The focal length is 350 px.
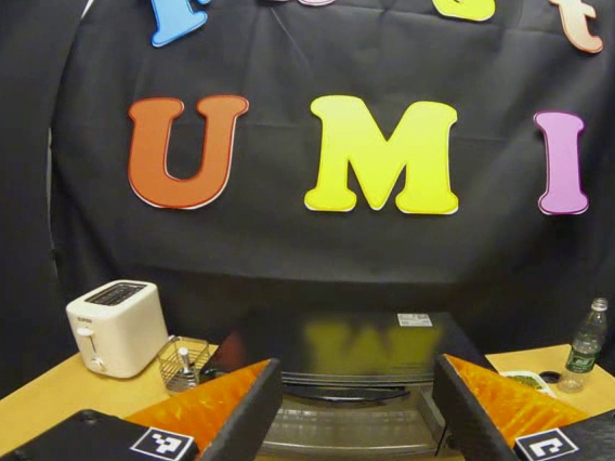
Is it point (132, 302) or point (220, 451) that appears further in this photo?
point (132, 302)

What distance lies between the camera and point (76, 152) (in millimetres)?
750

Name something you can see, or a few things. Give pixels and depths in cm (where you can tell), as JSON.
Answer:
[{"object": "white toaster", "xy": [115, 327], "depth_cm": 52.3}, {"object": "small wire basket", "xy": [183, 363]}, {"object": "plastic water bottle", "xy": [584, 346]}, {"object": "black electric oven", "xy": [353, 384], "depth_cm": 32.2}]

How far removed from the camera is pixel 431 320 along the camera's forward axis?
48.0 centimetres

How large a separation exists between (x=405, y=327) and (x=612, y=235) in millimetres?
765

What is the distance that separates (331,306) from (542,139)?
0.70m

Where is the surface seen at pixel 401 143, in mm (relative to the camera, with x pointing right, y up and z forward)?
(207, 223, 735)

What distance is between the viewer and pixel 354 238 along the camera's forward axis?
0.76 m

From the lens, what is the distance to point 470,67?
71.7cm

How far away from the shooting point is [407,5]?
717mm

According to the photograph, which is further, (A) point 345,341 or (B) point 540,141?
(B) point 540,141

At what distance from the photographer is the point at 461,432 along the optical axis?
9.9 centimetres

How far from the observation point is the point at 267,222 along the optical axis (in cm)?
76.7

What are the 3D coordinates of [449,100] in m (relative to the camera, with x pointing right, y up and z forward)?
(0.336, 0.361, 0.731)

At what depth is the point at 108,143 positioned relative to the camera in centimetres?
77.3

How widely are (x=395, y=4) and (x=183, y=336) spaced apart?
113.4cm

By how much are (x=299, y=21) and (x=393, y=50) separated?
26.5 cm

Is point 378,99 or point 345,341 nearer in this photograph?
point 345,341
